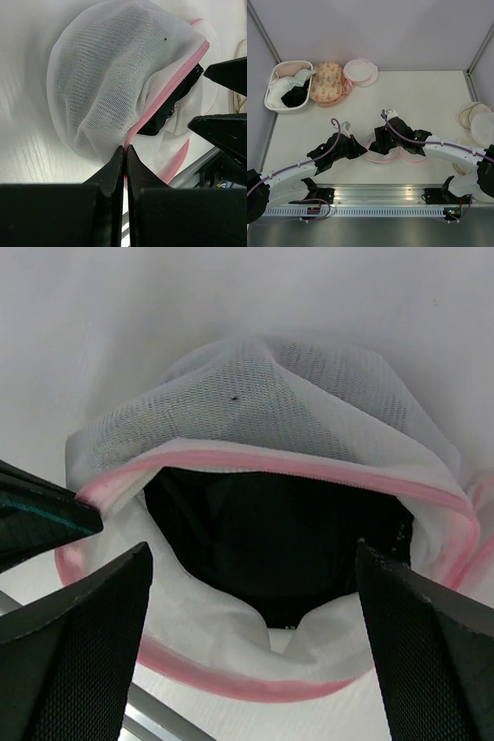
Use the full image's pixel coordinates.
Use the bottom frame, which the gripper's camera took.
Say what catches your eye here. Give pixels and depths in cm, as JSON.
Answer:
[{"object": "black bra", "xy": [276, 536], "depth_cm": 21.2}]

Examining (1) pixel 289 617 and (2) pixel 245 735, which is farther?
(2) pixel 245 735

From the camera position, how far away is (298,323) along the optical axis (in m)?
0.230

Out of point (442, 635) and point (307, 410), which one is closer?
point (442, 635)

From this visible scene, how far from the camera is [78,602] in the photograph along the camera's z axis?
93mm

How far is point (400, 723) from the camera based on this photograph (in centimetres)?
10.4

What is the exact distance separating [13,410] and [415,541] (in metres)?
0.273

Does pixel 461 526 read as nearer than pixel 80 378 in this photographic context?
Yes

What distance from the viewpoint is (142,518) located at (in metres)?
0.199

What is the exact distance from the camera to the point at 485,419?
0.207m

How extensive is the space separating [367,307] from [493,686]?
203mm

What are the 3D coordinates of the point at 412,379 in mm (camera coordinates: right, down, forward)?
(86, -60, 216)

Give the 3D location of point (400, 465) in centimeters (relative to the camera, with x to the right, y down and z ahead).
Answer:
(5.7, -1.1, 15.6)

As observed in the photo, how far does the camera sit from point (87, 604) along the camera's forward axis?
3.72 inches

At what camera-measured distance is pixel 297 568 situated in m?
0.211

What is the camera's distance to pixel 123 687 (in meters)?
0.118

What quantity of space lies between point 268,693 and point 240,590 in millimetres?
51

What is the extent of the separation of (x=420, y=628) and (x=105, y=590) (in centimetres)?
7.5
